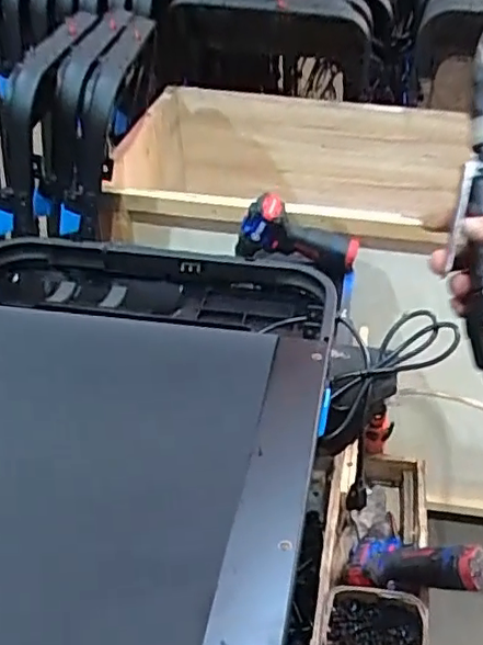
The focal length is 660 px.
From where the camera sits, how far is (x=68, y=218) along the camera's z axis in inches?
48.10

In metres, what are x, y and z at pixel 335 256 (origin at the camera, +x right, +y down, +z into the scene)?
(0.171, -0.116, 1.220)

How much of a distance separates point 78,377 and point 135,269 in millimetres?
208

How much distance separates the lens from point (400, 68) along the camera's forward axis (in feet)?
5.795

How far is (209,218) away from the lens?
1.271 metres

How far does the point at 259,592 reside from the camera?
485 millimetres

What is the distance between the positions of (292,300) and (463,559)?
1.338 feet

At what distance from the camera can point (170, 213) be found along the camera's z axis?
1.275m

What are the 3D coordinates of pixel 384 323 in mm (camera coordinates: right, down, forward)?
(280, 2, 1289)

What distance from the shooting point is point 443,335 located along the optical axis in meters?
0.803

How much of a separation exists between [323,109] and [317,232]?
2.206ft

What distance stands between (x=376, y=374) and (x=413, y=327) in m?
0.088

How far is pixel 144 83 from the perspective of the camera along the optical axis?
1.704 metres

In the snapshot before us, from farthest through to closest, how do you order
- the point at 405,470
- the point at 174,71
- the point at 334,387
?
the point at 174,71 > the point at 405,470 > the point at 334,387

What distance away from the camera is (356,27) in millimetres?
1844

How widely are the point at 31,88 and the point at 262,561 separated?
1.003m

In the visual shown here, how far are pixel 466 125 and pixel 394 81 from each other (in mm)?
323

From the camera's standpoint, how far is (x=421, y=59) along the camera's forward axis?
5.656ft

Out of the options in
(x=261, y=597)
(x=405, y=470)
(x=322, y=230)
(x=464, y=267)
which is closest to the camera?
(x=261, y=597)

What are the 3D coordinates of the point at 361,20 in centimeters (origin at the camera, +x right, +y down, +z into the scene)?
(32.0, -77.2, 184.8)

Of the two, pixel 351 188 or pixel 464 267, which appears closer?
pixel 464 267

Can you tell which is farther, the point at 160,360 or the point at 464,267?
the point at 160,360

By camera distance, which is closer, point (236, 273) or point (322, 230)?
point (236, 273)
